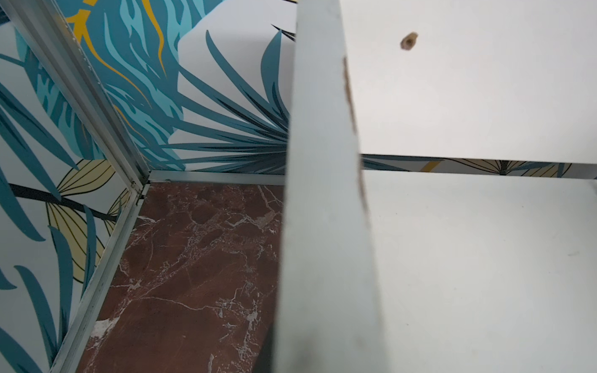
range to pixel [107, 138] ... 42.4 cm
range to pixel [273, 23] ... 31.9 cm
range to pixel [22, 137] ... 31.5 cm
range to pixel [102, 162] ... 44.5 cm
